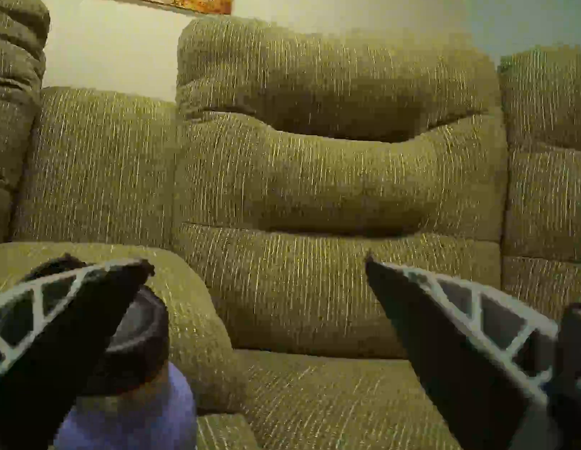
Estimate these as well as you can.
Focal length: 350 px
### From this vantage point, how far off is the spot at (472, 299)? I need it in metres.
Roughly 0.084 metres.

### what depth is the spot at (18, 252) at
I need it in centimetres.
40.1 centimetres.

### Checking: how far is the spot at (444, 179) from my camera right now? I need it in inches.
Roughly 25.6 inches.

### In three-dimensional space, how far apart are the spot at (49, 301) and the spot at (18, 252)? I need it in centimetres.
Somewhere around 44.0 centimetres.

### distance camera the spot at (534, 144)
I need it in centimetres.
Approximately 66.3 centimetres.

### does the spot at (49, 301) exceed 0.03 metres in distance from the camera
Yes

